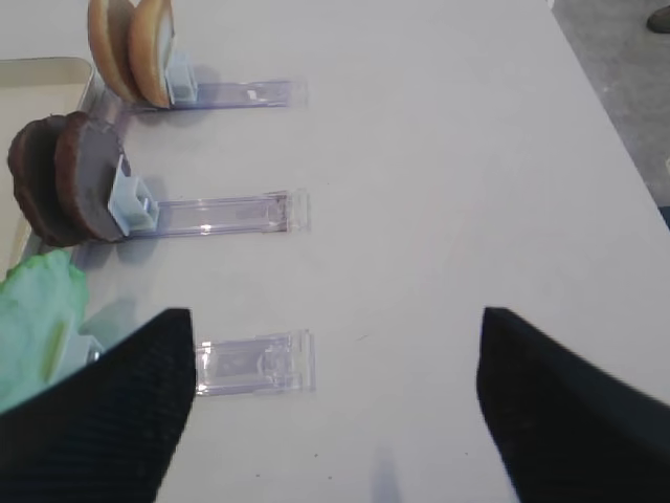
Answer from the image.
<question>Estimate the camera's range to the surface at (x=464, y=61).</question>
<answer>The surface at (x=464, y=61) sits about 51.9 centimeters away.</answer>
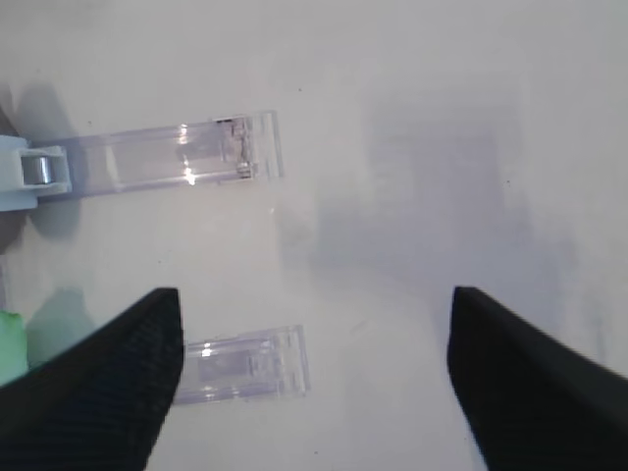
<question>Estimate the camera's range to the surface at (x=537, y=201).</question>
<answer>The surface at (x=537, y=201) sits about 27.7 centimeters away.</answer>
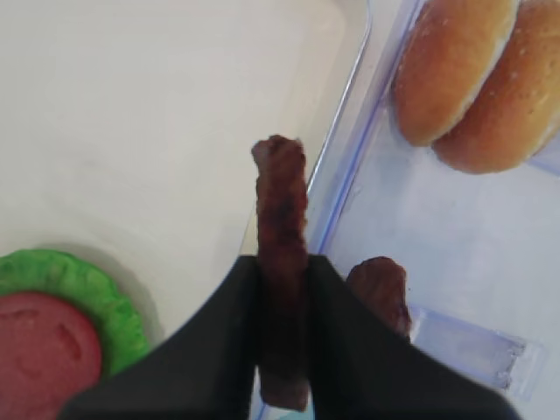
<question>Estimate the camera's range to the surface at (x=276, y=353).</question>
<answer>The surface at (x=276, y=353) sits about 10.9 centimeters away.</answer>
